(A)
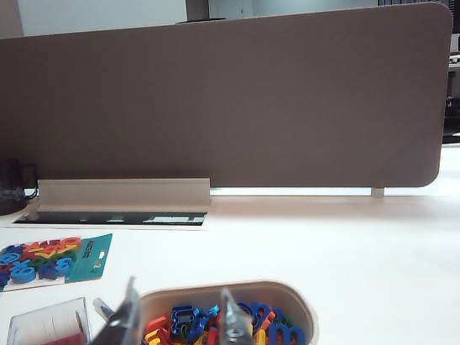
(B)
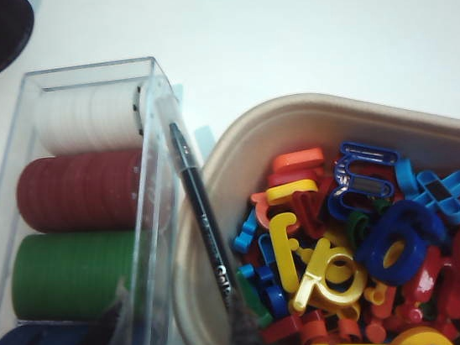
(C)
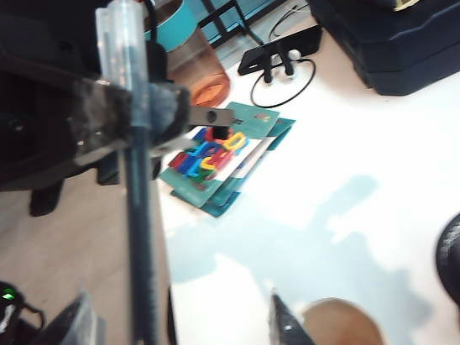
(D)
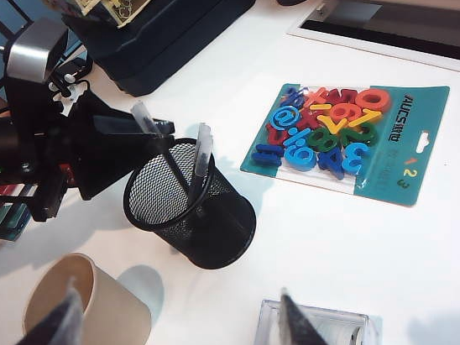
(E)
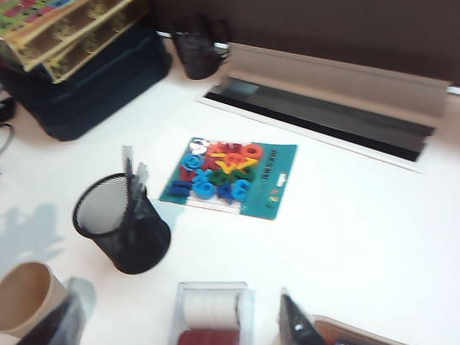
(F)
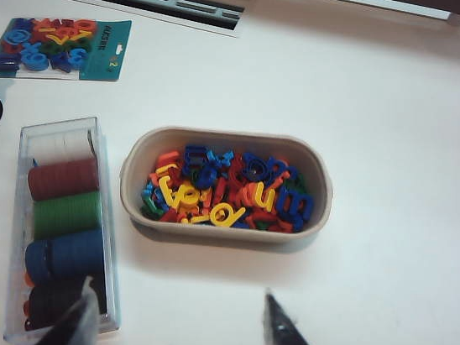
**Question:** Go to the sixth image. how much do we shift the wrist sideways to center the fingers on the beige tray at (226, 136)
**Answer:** Right by 1.6cm

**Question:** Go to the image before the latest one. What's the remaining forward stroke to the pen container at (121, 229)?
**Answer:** 24.5cm

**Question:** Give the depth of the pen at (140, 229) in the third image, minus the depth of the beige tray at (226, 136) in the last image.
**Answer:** -28.9cm

